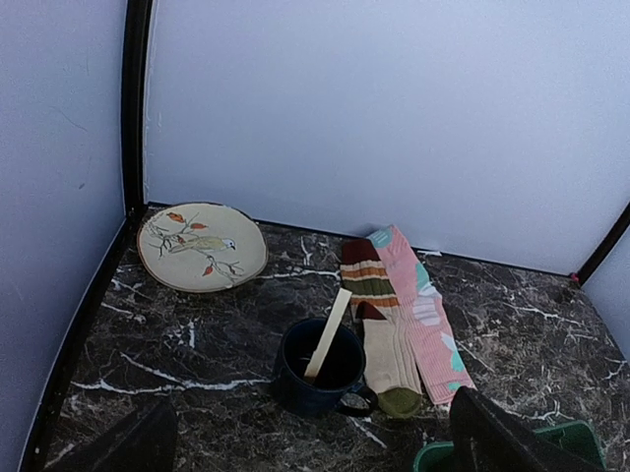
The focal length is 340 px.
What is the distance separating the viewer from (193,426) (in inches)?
12.03

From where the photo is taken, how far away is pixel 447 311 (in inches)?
21.33

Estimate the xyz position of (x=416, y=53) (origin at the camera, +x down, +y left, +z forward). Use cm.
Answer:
(-28.2, -16.9, 44.7)

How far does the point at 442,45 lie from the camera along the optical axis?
43.7 centimetres

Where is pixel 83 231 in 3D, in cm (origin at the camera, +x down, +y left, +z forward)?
(-0.8, 31.1, 40.0)

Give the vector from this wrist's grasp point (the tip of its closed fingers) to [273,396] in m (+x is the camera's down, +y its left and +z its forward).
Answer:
(0.130, 0.041, 0.266)

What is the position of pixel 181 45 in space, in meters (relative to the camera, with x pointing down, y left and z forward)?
(-0.283, 0.185, 0.421)

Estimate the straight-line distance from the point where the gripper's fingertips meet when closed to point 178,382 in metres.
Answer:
0.312

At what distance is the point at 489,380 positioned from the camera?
1.443 feet

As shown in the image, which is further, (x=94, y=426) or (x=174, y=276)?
(x=174, y=276)

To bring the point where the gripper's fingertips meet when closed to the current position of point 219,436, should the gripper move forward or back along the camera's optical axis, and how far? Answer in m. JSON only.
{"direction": "forward", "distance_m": 0.215}

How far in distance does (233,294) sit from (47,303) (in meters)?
0.254

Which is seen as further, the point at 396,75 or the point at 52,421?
the point at 396,75

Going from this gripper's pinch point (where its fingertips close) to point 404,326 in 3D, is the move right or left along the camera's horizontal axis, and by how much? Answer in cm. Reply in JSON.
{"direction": "right", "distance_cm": 14.2}

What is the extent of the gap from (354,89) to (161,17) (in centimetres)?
31.4

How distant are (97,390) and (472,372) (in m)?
0.509

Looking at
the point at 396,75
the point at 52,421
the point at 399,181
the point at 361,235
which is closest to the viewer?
the point at 52,421

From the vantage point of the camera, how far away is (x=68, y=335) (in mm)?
368

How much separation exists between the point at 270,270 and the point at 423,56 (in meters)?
0.412

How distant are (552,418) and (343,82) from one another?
2.100ft

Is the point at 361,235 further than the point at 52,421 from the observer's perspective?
Yes

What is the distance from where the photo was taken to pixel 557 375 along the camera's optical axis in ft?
1.543

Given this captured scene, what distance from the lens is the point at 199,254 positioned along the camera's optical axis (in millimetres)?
488

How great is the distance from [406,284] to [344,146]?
0.252m

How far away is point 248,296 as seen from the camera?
46.7cm

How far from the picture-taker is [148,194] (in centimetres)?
57.7

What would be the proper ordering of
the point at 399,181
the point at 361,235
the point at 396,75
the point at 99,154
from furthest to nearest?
the point at 361,235, the point at 399,181, the point at 396,75, the point at 99,154
